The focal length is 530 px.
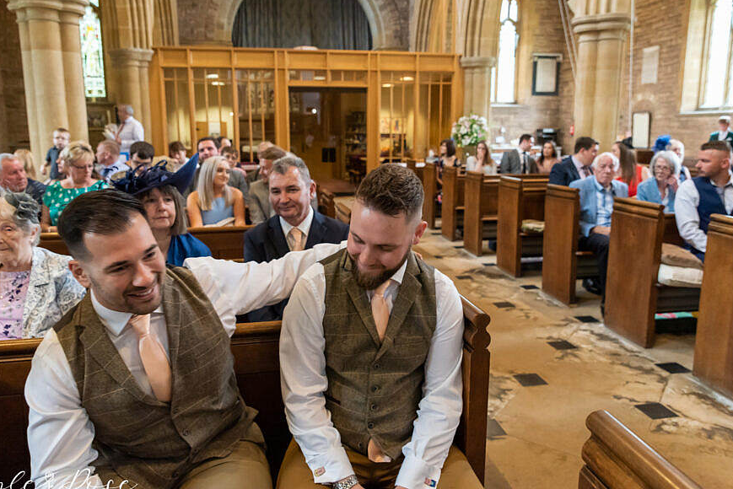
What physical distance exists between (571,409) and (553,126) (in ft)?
49.8

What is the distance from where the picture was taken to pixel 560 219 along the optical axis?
4.52m

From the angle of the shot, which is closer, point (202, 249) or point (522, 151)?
point (202, 249)

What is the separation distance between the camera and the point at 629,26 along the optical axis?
701 centimetres

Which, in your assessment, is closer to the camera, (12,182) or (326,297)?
(326,297)

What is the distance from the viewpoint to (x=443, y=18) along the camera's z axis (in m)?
13.4

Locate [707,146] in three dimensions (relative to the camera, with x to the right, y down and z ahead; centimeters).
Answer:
(241, -70, 373)

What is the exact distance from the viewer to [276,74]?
10.7m

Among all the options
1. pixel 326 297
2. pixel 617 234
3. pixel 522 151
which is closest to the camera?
pixel 326 297

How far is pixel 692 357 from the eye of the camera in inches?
135

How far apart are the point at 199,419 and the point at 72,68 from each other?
21.1 ft

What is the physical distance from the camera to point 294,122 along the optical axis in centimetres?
1261

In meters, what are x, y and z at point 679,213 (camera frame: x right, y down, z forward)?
(2.26, -0.22, 3.82)

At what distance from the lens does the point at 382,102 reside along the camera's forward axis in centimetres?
1135

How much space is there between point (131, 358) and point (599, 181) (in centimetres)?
428

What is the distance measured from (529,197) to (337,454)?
441 centimetres

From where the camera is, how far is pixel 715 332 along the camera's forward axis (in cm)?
303

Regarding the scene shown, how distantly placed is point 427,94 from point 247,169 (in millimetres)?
4997

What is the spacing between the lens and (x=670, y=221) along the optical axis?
4.08 metres

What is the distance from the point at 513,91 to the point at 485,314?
53.2 feet

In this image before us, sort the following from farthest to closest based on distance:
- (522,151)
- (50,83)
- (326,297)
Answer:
1. (522,151)
2. (50,83)
3. (326,297)

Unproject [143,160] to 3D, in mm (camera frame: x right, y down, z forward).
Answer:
(-2023, -763, 4730)

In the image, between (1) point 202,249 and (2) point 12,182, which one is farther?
(2) point 12,182
